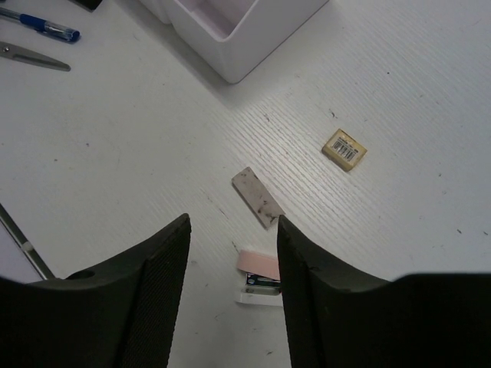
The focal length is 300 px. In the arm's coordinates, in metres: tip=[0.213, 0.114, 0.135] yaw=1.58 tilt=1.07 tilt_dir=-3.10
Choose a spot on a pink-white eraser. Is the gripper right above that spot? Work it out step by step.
Pink-white eraser: pixel (257, 263)
Where the gripper would land: (246, 231)
Offset right in the image ≈ 0.011 m
Offset up in the image ≈ -0.027 m
Image right, in the arm's axes = (cos(yaw), sin(yaw)) = (cos(1.58), sin(1.58)) = (-0.009, 1.000)
Image up, in the arm's axes = (-sin(yaw), cos(yaw)) = (-1.000, -0.009)
Move = offset right * image right + offset up * image up = 0.011 * (-0.009, 1.000) + (-0.027) * (-1.000, -0.009) = (0.027, 0.011) m
New position = tip + move = (0.213, 0.114) + (0.027, 0.011) = (0.240, 0.125) m
Distance to move = sqrt(0.027^2 + 0.011^2) = 0.029 m
Lined up (within 0.02 m)? 0.029 >= 0.02, so no
